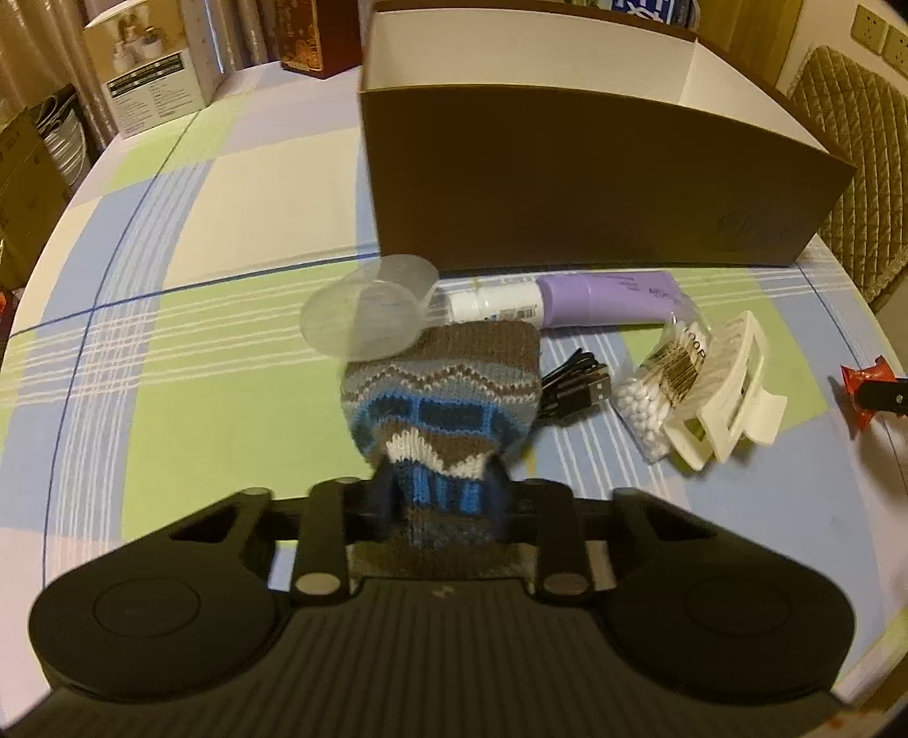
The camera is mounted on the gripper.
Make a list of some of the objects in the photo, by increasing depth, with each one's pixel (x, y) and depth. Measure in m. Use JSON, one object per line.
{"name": "cotton swab pack", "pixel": [727, 400], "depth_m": 0.159}
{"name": "brown cardboard box", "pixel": [497, 134], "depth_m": 0.170}
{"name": "cotton swab pack", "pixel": [644, 399], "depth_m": 0.184}
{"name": "black USB cable", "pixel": [583, 382], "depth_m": 0.187}
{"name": "purple tube", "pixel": [581, 299], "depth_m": 0.213}
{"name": "brown cardboard box", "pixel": [320, 40], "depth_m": 0.372}

